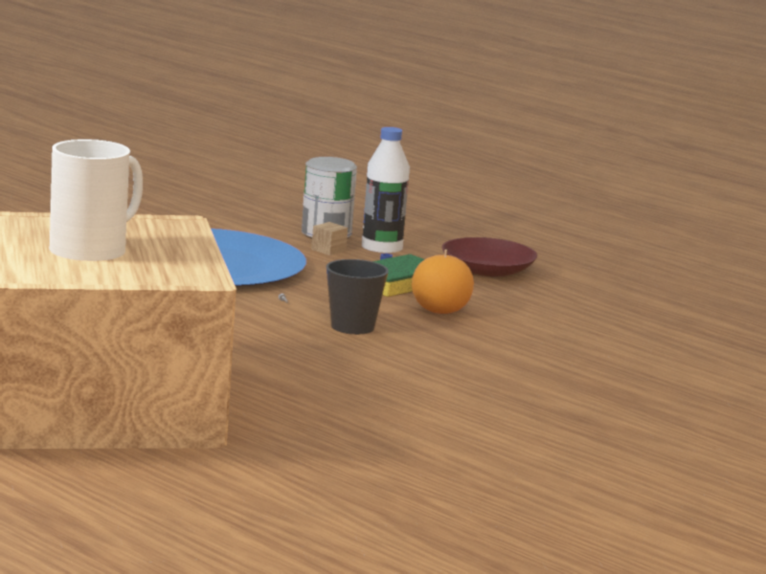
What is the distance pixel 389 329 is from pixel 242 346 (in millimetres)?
210

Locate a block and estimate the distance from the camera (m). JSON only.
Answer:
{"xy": [329, 238], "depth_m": 2.898}

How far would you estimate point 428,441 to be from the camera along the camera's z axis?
7.407 ft

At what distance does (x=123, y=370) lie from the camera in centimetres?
214.4

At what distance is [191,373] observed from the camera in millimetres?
2160

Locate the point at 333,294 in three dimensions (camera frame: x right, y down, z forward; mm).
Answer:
(-62, 9, 2573)

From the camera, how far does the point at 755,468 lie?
225.8 cm

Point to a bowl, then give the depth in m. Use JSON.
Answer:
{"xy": [490, 255], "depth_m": 2.936}

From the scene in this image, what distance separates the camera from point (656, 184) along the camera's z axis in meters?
3.45

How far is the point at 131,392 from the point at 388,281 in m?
0.65

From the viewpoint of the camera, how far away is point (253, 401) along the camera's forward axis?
233.3 centimetres

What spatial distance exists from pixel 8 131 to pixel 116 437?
1390 millimetres

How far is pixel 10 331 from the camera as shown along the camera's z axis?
2.11m

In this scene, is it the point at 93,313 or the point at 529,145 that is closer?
the point at 93,313

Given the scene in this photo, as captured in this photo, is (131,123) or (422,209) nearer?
(422,209)

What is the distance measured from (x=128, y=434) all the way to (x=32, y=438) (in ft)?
0.33

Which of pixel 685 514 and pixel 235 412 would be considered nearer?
pixel 685 514

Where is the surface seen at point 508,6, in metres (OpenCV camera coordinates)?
(0.310, -0.692, 5.047)

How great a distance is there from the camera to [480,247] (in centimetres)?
294.4
